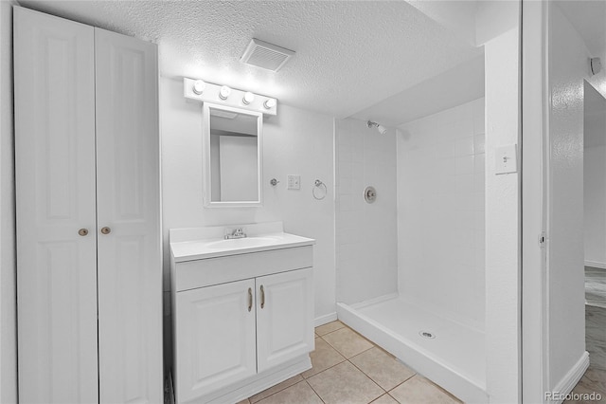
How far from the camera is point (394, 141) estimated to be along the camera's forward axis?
9.70 feet

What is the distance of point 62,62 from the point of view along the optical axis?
103 cm

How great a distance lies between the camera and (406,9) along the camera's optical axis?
1113mm

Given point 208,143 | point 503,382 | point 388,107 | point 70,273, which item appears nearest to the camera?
point 70,273

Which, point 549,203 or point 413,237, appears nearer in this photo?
point 549,203

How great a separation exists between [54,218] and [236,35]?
1178 millimetres

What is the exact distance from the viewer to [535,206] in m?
1.15

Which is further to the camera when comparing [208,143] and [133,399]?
[208,143]

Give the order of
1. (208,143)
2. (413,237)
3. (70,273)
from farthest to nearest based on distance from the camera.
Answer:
(413,237)
(208,143)
(70,273)

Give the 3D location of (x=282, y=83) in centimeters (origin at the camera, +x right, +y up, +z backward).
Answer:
(-15, 86, -178)

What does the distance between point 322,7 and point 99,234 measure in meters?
1.42

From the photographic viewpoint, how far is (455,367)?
1.49 m

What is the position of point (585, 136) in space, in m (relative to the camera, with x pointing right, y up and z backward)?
(2.91, 0.68, -2.53)

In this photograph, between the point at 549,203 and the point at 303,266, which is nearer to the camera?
the point at 549,203

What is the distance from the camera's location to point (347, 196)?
2.55 meters

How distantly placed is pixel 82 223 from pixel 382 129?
8.00ft

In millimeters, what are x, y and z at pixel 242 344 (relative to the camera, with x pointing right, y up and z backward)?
(-347, -822, -1413)

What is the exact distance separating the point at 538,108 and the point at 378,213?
1763 millimetres

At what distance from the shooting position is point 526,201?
3.86ft

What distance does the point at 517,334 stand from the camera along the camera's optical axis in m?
1.19

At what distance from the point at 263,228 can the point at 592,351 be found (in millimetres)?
2553

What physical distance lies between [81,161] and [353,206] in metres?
2.14

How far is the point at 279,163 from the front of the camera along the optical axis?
2137 millimetres
